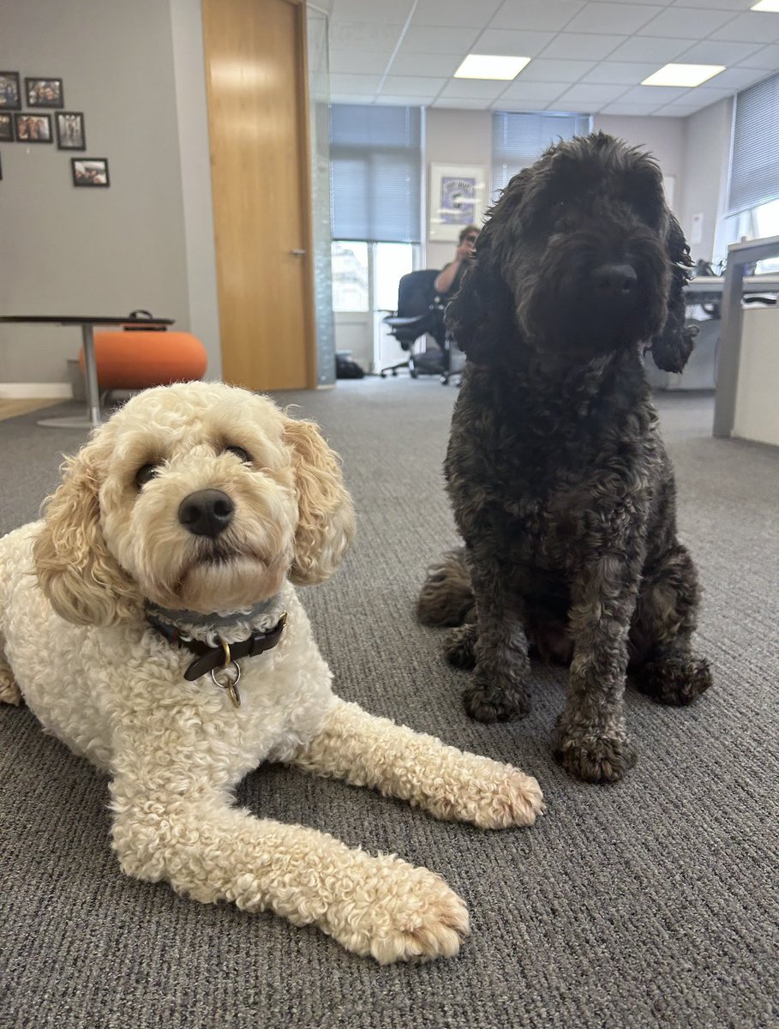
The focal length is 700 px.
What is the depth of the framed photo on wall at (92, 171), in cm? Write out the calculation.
Endpoints: (71, 173), (109, 173)
Real size ≈ 33.4 cm
Size in pixels = 109 - 71 = 38 px
Depth = focal length × real size / size in pixels = 700 × 33.4 / 38 = 615.3 cm
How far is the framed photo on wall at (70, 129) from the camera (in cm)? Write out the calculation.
Endpoints: (70, 111), (71, 151)
Real size ≈ 34.3 cm
Size in pixels = √((71 - 70)² + (151 - 111)²) = 40 px
Depth = focal length × real size / size in pixels = 700 × 34.3 / 40 = 600.2 cm
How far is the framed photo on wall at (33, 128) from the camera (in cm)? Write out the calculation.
Endpoints: (14, 128), (52, 128)
Real size ≈ 32.9 cm
Size in pixels = 52 - 14 = 38 px
Depth = focal length × real size / size in pixels = 700 × 32.9 / 38 = 606.1 cm
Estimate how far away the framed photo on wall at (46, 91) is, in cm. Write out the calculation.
Endpoints: (25, 93), (64, 93)
Real size ≈ 33.0 cm
Size in pixels = 64 - 25 = 39 px
Depth = focal length × real size / size in pixels = 700 × 33.0 / 39 = 592.3 cm
